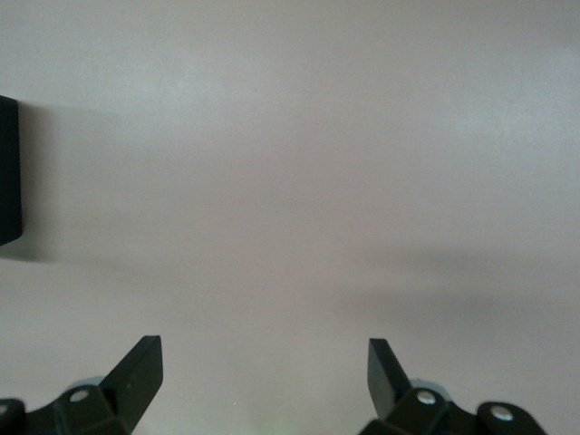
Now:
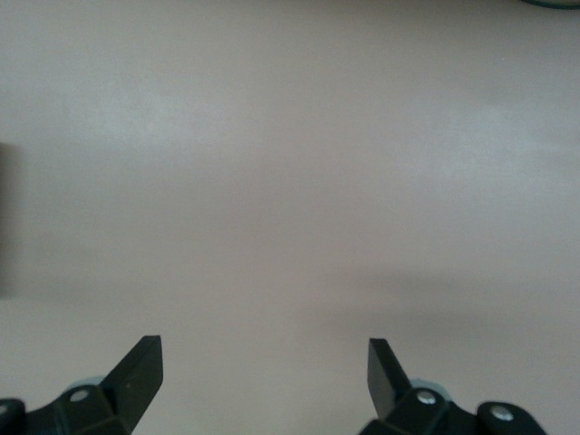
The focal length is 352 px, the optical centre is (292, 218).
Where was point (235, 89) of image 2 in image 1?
[269, 39]
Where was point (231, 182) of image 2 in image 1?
[266, 142]
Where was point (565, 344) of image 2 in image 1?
out of view
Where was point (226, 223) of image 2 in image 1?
[261, 186]
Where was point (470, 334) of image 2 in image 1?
[526, 308]
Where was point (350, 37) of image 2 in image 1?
out of view
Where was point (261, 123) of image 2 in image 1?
[298, 77]
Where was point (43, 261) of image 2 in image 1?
[80, 226]
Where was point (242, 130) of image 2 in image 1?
[277, 85]
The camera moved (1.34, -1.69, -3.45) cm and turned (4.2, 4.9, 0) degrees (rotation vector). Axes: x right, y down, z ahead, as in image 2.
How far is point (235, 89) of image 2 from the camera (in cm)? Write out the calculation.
Match in image 1: (269, 39)
Lens distortion: small
Corrected for the turn = (269, 39) rotated by (-4.2, -4.9, 0) degrees = (240, 69)
Parallax in y = 69 - 89 = -20 px
Pixels from centre = 69 - 218 = -149 px
Depth = (focal length * move down - pixels from centre * move ahead) / parallax = (352 * (-1.69) - (-149) * (-3.45)) / (-20) = (-594.88 - 514.05) / (-20) = -1108.93 / (-20) = 55.4 cm
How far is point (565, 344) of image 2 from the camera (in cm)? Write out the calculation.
Match in image 1: out of view, so can't triangulate
Depth by eye ≈ 60.9 cm
